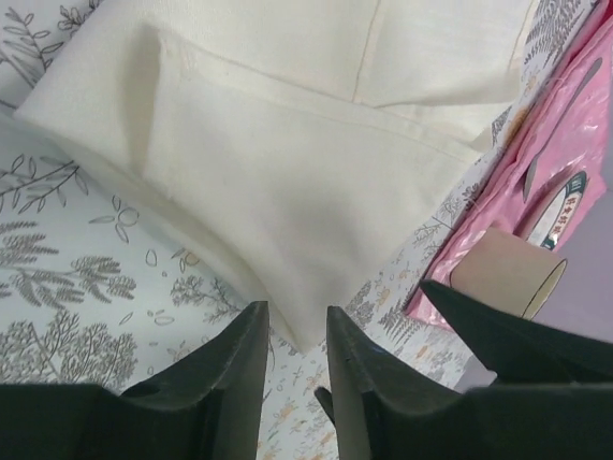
What advance is still needed to bring the fingertips level with the napkin located at 287,183?
Answer:
8.7 centimeters
How far should you strafe to line up with the napkin located at 287,183?
Answer:
0.6 centimeters to the left
